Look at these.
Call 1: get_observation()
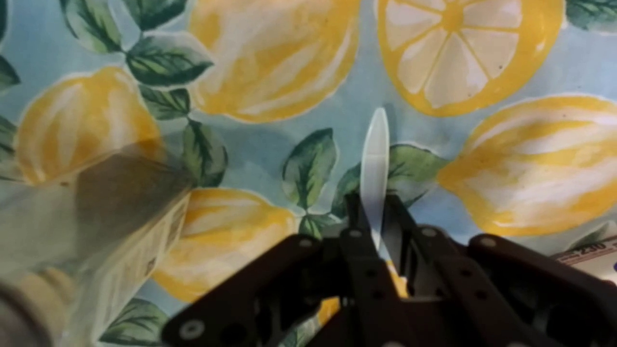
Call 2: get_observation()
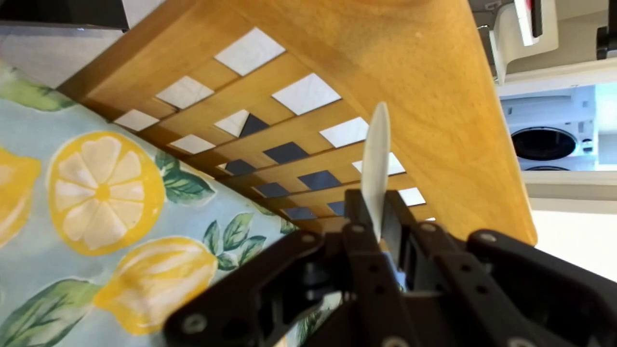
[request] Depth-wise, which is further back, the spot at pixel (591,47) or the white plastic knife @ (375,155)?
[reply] The spot at pixel (591,47) is deeper.
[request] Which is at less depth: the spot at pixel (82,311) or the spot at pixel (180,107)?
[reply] The spot at pixel (82,311).
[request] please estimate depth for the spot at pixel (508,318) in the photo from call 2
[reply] About 7.7 cm.
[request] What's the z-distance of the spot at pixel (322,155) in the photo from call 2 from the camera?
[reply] Depth: 32.3 cm.
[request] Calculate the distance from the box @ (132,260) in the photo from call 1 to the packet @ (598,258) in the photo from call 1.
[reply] Roughly 19.9 cm.
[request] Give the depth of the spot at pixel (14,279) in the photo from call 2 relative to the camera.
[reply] Approximately 19.4 cm.
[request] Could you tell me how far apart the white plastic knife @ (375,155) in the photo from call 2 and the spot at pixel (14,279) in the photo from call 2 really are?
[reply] They're about 20.6 cm apart.
